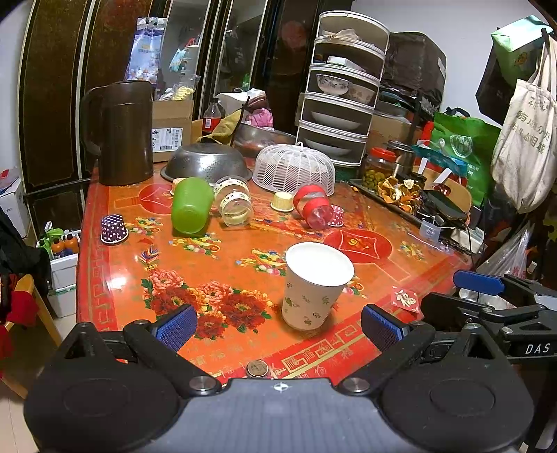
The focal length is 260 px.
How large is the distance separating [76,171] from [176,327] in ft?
3.94

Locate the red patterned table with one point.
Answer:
(216,268)

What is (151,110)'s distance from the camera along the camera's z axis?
1.647 feet

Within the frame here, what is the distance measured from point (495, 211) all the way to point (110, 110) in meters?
1.29

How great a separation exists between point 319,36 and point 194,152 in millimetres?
503

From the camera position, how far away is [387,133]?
96.7cm

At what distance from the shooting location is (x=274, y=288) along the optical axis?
32.3 cm

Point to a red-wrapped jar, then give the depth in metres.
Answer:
(313, 206), 0.441 metres

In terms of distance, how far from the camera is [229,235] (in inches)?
16.12

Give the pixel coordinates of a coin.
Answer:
(258, 368)

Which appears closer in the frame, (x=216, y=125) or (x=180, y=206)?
(x=180, y=206)

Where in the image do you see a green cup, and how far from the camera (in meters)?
(191, 206), 0.359 meters

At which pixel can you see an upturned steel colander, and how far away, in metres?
[207,162], 0.567 metres

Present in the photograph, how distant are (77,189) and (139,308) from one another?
104.7 cm

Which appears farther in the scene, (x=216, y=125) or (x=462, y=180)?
(x=462, y=180)

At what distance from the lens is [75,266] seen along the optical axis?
0.84 meters

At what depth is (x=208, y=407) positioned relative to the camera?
1.98 inches

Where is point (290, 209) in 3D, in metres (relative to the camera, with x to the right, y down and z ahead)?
(0.024, -0.073, 0.510)

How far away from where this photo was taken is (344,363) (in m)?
0.24

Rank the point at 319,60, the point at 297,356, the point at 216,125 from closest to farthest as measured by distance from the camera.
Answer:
the point at 297,356, the point at 319,60, the point at 216,125

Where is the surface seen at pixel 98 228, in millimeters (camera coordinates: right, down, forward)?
(-303, -31, 361)

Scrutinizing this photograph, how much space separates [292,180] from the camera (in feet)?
1.86

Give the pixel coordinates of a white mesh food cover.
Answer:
[294,169]
